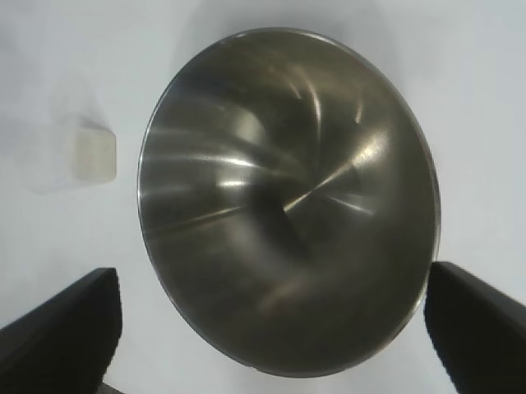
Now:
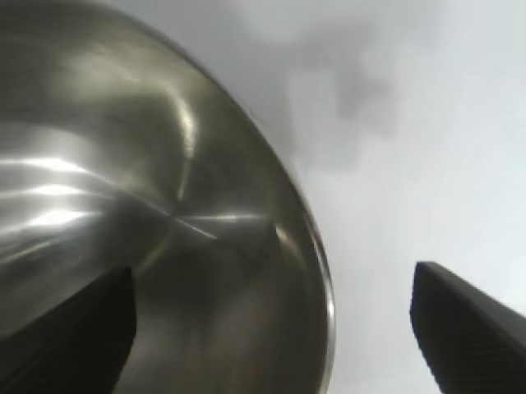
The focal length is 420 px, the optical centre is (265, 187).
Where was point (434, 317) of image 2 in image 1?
on the gripper
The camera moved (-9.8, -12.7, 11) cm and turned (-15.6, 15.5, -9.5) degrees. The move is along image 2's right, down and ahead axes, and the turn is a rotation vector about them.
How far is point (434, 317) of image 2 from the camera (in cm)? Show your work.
Match in image 1: it moves with the camera, so can't triangulate
Estimated depth ≈ 10.8 cm
